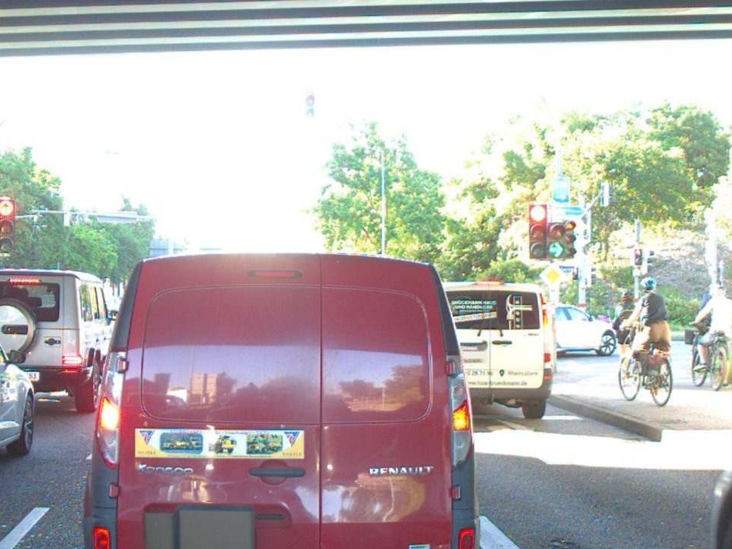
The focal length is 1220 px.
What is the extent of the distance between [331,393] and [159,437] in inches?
29.1

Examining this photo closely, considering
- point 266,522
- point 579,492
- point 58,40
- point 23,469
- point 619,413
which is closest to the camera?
point 266,522

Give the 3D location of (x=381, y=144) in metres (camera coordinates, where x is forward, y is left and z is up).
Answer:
(72.47, -0.87, 7.31)

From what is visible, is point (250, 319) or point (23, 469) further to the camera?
point (23, 469)

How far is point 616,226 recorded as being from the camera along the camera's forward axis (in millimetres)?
71203

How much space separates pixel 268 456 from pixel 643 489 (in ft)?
21.4

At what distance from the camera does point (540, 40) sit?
1885 cm

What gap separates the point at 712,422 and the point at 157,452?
11464 mm

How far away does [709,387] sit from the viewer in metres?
20.7

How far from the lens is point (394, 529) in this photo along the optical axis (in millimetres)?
5069

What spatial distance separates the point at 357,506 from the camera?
16.5 ft

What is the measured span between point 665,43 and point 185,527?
15.4 m

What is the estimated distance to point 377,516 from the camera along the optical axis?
506cm

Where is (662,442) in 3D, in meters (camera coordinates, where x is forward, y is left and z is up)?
(14.68, -3.51, -1.90)

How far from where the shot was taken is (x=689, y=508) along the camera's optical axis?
32.4 ft

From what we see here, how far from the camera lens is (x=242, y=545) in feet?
16.2

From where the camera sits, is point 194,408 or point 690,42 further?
point 690,42

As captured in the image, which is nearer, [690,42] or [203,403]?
[203,403]

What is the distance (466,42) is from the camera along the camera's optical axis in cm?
1891

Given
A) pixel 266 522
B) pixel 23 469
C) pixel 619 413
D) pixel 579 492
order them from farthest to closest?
pixel 619 413, pixel 23 469, pixel 579 492, pixel 266 522

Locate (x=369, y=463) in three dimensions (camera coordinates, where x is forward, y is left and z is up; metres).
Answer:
(5.07, -0.01, -0.75)

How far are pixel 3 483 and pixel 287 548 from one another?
627 centimetres

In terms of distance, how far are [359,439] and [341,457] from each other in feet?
0.34
